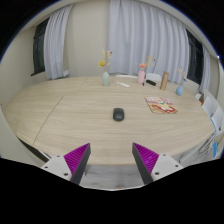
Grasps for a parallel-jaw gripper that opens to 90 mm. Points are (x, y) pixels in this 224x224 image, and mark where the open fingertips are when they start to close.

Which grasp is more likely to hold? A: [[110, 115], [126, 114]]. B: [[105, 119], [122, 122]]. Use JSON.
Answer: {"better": "A", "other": "slips"}

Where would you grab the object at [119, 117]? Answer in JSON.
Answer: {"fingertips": [[111, 114], [125, 115]]}

